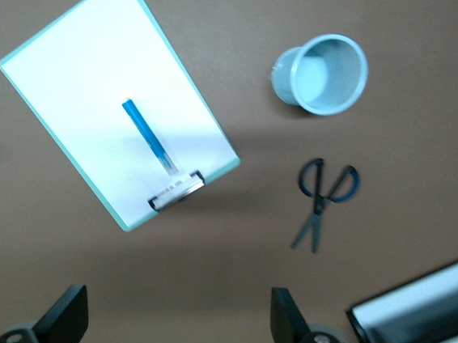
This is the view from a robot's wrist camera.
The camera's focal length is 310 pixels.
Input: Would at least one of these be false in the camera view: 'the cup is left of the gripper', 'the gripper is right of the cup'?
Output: Yes
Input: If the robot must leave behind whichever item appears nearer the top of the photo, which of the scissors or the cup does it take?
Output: The scissors
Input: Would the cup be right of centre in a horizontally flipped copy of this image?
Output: No
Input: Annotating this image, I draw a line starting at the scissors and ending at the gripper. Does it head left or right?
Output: Left
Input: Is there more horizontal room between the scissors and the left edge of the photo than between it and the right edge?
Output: Yes
